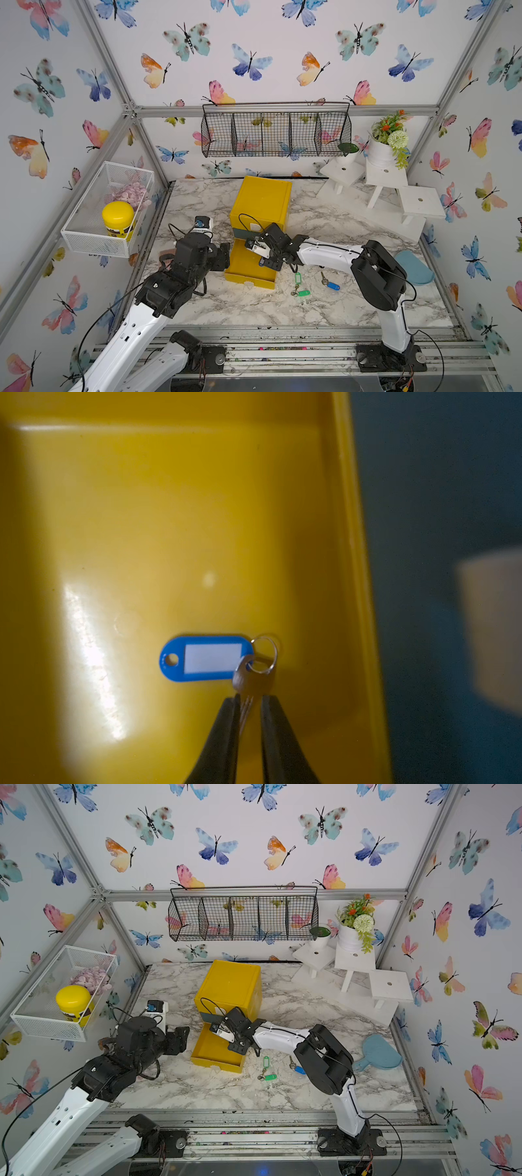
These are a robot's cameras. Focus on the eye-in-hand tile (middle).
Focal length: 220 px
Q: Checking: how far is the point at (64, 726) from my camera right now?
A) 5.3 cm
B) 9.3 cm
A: B)
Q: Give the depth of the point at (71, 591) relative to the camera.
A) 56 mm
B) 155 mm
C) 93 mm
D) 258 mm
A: C)
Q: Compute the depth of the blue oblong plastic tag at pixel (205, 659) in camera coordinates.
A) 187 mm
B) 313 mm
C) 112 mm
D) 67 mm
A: C)
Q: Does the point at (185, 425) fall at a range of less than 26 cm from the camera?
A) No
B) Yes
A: B)
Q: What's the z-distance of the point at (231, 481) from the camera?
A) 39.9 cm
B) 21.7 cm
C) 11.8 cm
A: C)
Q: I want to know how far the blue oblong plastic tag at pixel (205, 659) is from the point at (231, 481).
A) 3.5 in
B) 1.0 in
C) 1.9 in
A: A)
